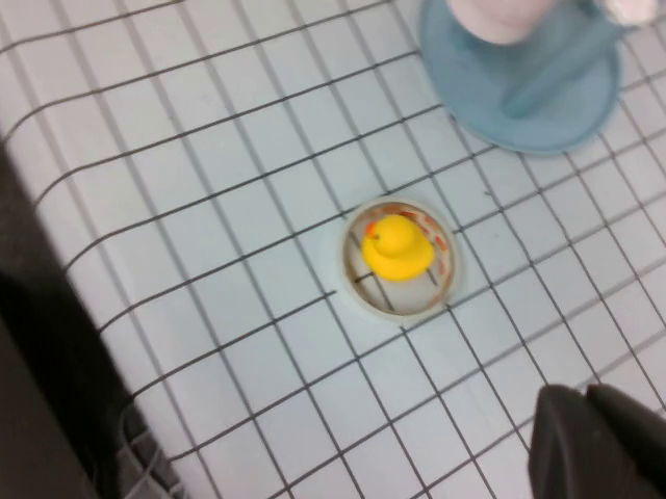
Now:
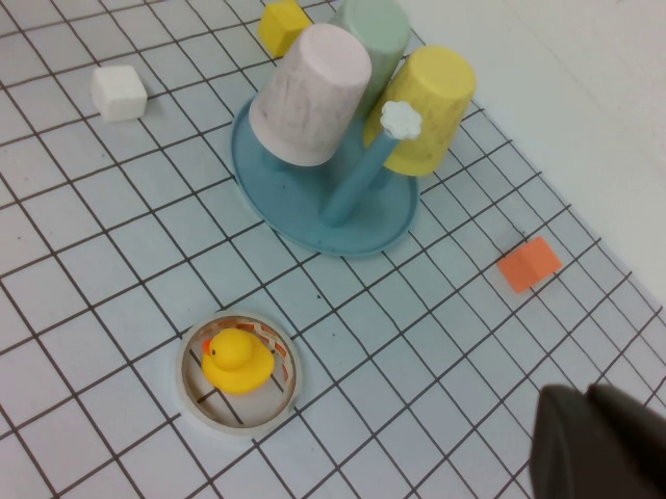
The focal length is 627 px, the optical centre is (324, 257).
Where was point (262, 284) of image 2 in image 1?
[431, 172]
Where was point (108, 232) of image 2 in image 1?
[286, 100]
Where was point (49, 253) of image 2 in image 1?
[229, 115]
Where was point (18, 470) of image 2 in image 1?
[190, 317]
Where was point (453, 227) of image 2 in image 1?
[650, 134]
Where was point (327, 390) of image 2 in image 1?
[481, 291]
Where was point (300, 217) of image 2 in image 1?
[480, 104]
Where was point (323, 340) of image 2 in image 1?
[484, 239]
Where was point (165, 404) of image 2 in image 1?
[323, 280]
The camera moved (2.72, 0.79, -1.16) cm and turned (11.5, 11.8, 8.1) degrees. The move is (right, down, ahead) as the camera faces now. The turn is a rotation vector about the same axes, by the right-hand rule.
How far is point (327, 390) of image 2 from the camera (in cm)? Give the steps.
In image 1: (481, 291)
Lens distortion: small
With the camera's turn undone = (481, 291) rotated by (-11.5, -11.8, -8.1) degrees = (363, 404)
Shift in x = 363 − 327 = 36 px
Pixels from centre = 363 − 324 = 39 px
Depth = (focal length × move right − pixels from centre × move ahead) / shift = (627 × 2.72 − 39 × (-1.16)) / 36 = (1705.44 − (-45.24)) / 36 = 1750.68 / 36 = 48.6 cm
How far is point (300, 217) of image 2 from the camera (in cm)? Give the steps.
In image 1: (480, 104)
Lens distortion: small
With the camera's turn undone = (480, 104) rotated by (-11.5, -11.8, -8.1) degrees = (332, 225)
Shift in x = 332 − 300 = 32 px
Pixels from centre = 332 − 324 = 8 px
Depth = (focal length × move right − pixels from centre × move ahead) / shift = (627 × 2.72 − 8 × (-1.16)) / 32 = (1705.44 − (-9.28)) / 32 = 1714.72 / 32 = 53.6 cm
